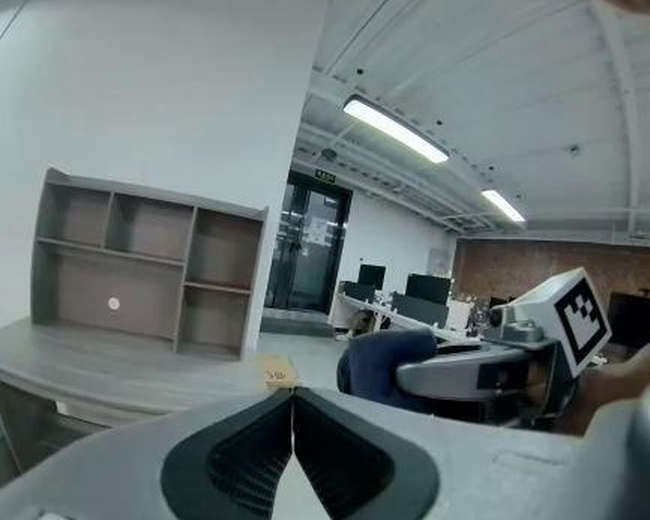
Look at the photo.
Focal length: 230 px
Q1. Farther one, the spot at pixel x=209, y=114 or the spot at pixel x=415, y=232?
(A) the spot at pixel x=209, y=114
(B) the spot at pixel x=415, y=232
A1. B

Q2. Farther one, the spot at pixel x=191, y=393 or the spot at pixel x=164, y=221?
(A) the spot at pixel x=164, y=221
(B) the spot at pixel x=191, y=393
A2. A

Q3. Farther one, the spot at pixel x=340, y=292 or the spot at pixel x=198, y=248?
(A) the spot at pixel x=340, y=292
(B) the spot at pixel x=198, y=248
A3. A

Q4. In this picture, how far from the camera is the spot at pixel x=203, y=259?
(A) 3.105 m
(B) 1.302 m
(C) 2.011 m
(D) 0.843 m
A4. D

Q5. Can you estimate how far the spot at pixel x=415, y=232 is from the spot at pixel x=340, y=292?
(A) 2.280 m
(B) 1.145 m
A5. A

